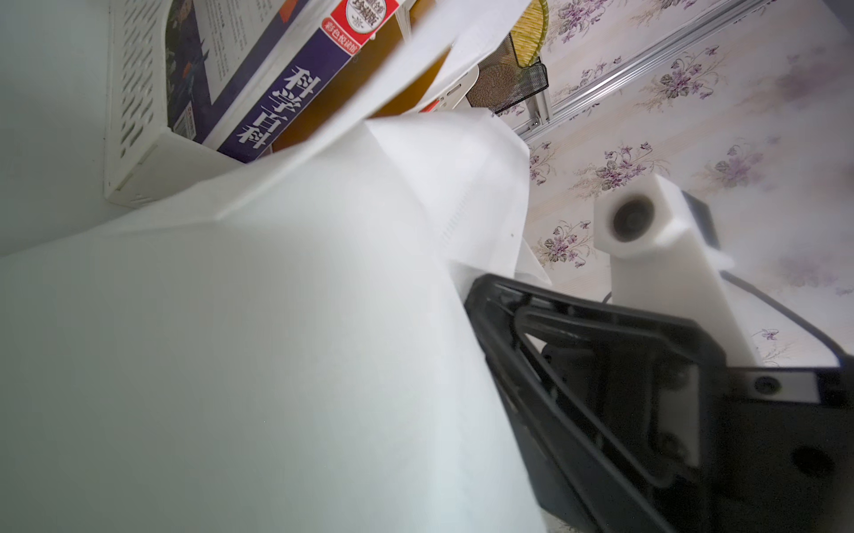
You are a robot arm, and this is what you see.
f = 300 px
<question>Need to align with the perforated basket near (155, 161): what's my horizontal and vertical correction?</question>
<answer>186 millimeters left; 53 millimeters up</answer>
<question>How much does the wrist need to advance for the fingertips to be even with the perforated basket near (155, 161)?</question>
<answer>155 millimeters</answer>
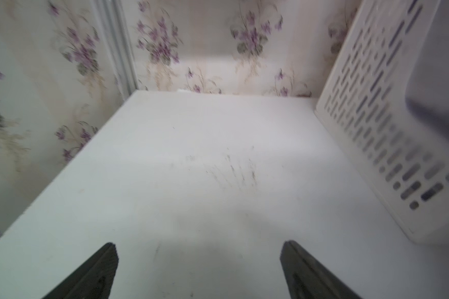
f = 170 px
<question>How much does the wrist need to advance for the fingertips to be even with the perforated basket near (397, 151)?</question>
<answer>116 millimeters</answer>
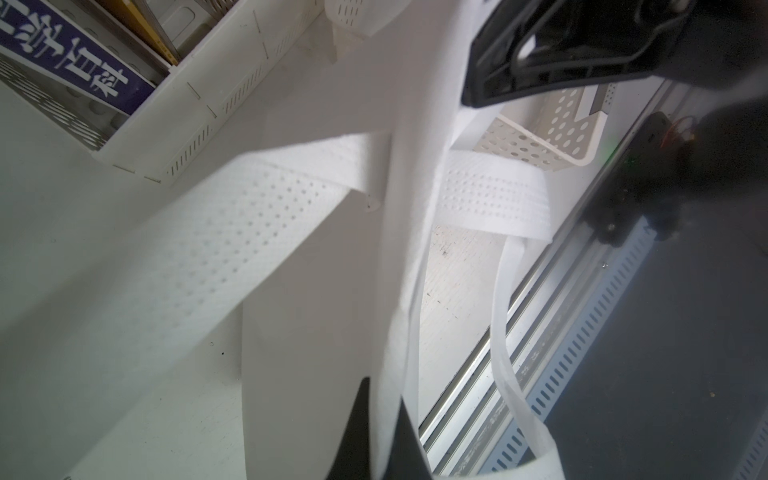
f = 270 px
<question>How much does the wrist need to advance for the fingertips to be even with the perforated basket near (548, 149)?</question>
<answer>221 millimeters</answer>
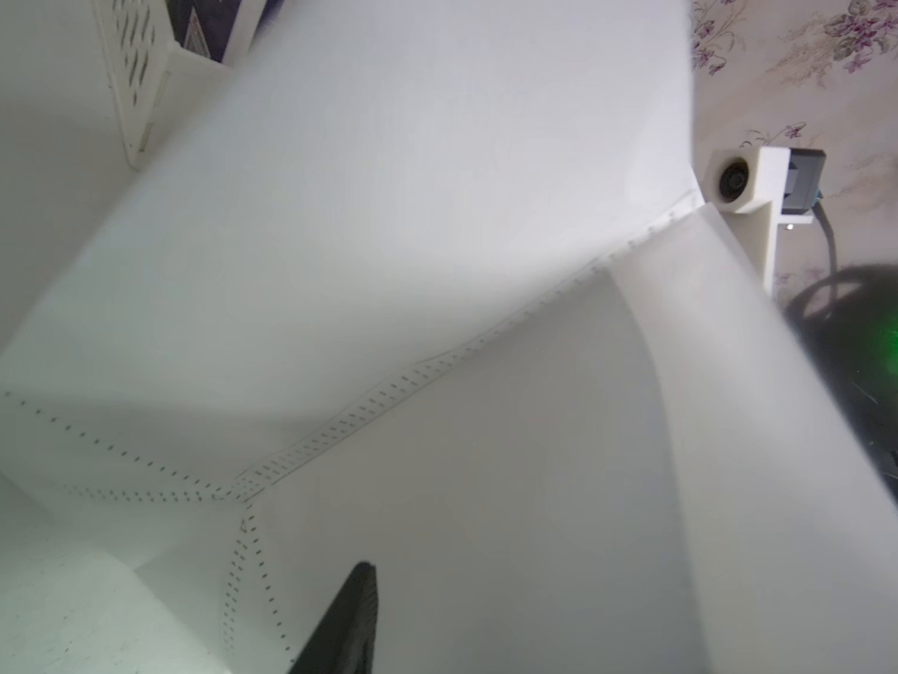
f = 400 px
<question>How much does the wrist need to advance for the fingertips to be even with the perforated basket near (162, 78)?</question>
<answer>179 millimeters</answer>
